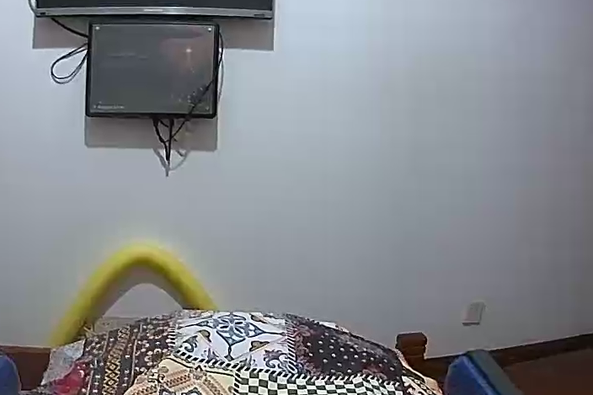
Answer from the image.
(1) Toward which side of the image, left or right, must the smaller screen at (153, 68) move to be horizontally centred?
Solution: right
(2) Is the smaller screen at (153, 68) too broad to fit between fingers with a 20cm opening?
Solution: Yes.
